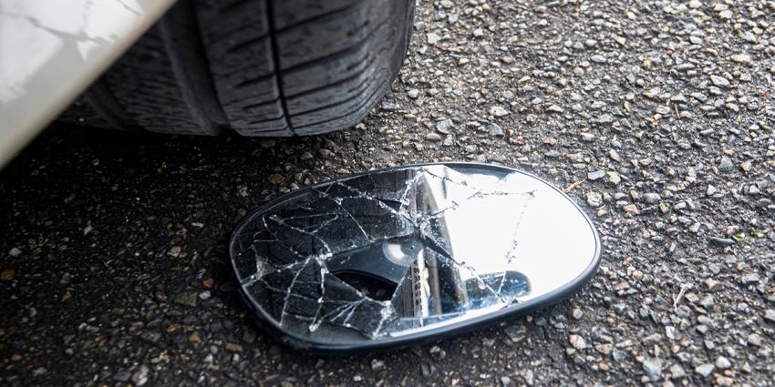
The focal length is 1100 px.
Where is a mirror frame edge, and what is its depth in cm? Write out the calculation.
Position in the image: (428, 334)
Edges: (242, 299), (597, 266)
Span in pixels = √((597 - 242)² + (299 - 266)²) = 357 px
Actual span ≈ 16.1 cm
Depth = focal length × actual span / span in pixels = 1100 × 16.1 / 357 = 49.6 cm
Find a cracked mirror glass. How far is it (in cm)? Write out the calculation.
Position in the image: (410, 254)
Edges: (238, 273), (594, 232)
Span in pixels = √((594 - 238)² + (273 - 232)²) = 358 px
Actual span ≈ 17.2 cm
Depth = focal length × actual span / span in pixels = 1100 × 17.2 / 358 = 52.8 cm
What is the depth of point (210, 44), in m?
0.450
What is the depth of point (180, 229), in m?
0.552
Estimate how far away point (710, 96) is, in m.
0.636
